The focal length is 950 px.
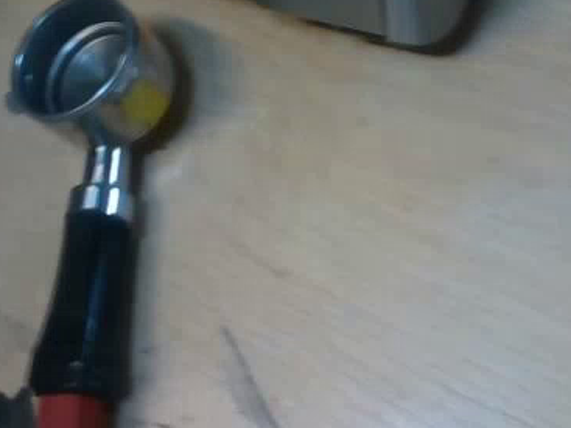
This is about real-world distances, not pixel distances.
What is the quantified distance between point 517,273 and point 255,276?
97 mm

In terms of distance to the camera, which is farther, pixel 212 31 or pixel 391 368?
pixel 212 31

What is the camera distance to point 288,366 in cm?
34.6

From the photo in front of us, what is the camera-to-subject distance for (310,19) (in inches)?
15.25

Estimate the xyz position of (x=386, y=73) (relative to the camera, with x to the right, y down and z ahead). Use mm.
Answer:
(40, -55, 375)

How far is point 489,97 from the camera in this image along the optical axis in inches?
14.12

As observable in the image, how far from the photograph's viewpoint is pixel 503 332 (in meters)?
0.328

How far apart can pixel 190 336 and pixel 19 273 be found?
82 millimetres

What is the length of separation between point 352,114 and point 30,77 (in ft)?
0.423

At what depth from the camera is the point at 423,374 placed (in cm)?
33.1

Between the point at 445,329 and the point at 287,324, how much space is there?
59 millimetres

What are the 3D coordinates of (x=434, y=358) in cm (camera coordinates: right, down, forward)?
(5.2, 5.1, 33.2)

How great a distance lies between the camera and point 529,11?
36.6cm

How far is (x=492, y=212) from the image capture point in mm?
343

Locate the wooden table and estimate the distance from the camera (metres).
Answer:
(431, 298), 0.340 metres

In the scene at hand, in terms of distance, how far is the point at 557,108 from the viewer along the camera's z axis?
1.146ft

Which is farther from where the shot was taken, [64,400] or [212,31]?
[212,31]
